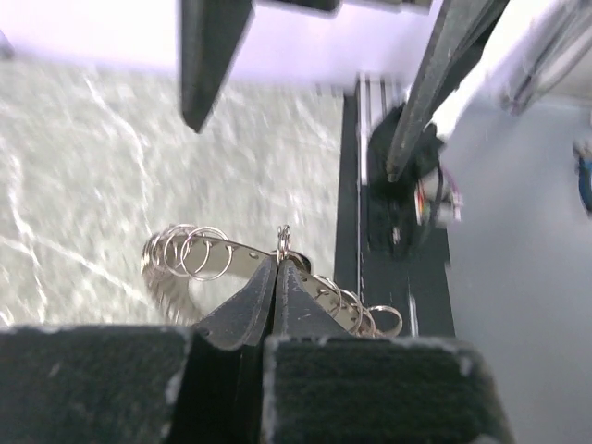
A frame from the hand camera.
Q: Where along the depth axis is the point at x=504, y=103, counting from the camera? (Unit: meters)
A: About 0.694 meters
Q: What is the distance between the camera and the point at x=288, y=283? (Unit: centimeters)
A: About 11.3 centimeters
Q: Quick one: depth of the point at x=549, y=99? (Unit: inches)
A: About 27.6 inches
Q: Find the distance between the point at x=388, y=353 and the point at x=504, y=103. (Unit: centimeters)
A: About 81.0 centimeters
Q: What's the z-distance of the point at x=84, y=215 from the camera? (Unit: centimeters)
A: About 51.2 centimeters
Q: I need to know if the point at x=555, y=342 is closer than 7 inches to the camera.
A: No
